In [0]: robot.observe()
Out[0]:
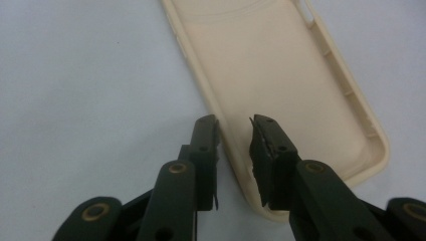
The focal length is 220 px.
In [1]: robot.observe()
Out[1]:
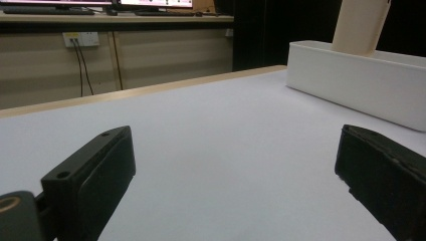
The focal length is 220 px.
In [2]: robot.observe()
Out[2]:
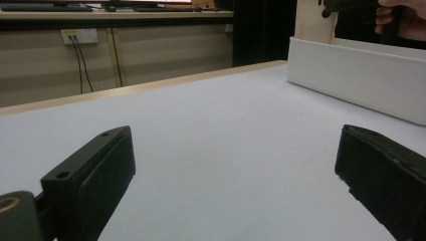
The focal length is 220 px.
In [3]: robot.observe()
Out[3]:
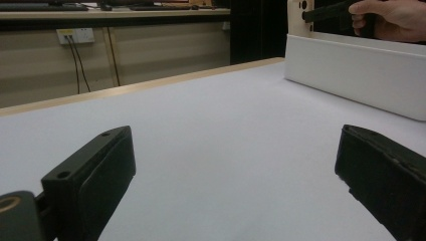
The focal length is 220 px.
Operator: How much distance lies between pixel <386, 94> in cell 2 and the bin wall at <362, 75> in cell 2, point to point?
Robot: 46 mm
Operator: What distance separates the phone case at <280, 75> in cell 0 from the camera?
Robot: 125 mm
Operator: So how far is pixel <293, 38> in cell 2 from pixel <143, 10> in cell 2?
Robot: 1349 mm
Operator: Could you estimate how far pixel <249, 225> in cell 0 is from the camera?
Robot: 106 mm
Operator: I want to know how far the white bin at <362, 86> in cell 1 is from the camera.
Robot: 368 mm
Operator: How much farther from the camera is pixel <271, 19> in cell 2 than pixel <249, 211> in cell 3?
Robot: 1075 mm
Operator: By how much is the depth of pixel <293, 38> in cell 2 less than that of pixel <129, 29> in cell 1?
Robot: 575 mm
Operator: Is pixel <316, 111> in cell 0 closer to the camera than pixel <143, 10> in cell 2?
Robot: yes
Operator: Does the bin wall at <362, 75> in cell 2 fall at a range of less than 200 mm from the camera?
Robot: no
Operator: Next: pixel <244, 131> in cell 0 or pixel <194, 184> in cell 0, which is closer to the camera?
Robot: pixel <194, 184> in cell 0
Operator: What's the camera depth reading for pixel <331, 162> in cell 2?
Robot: 252 mm
